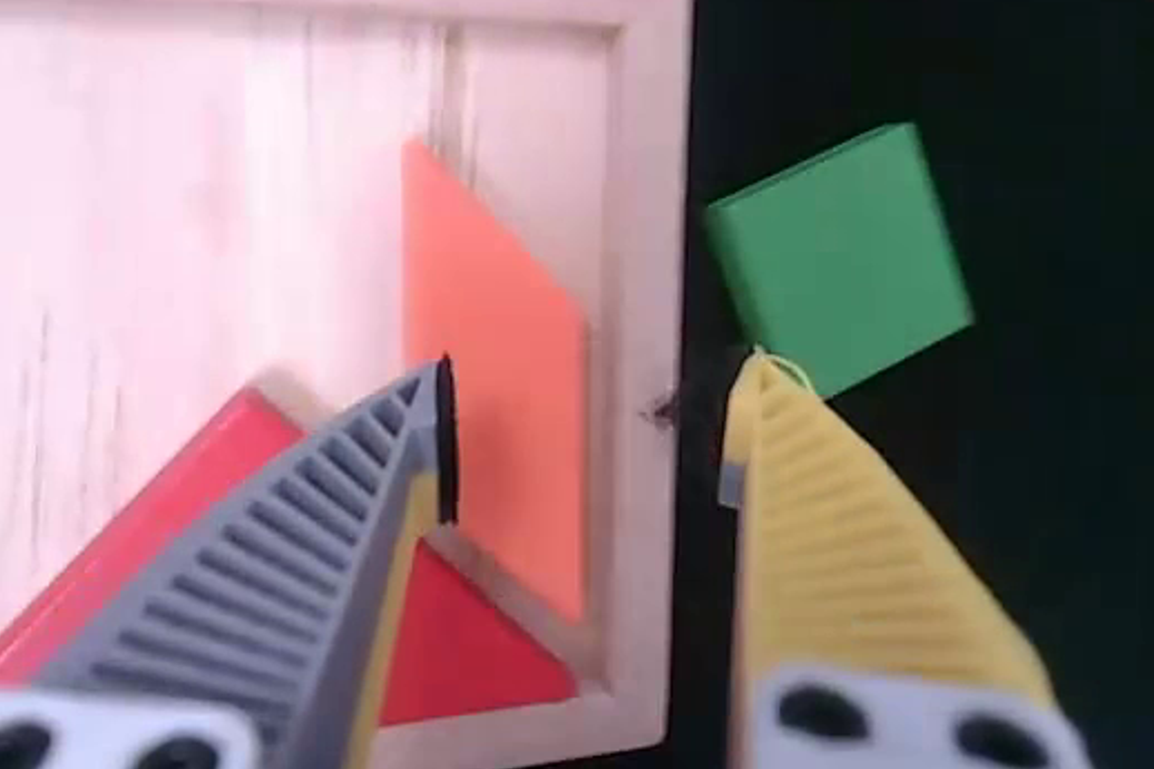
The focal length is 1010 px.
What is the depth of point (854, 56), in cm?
16.9
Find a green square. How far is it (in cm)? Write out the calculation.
Location: (834, 250)
Opposite edges: (740, 313), (943, 221)
Span in pixels = sqrt((943 - 740)**2 + (313 - 221)**2) = 223 px
Real span ~ 3.7 cm
Distance = focal length * real span / span in pixels = 1010 * 3.7 / 223 = 16.8 cm
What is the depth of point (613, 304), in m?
0.16
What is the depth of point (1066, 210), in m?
0.18
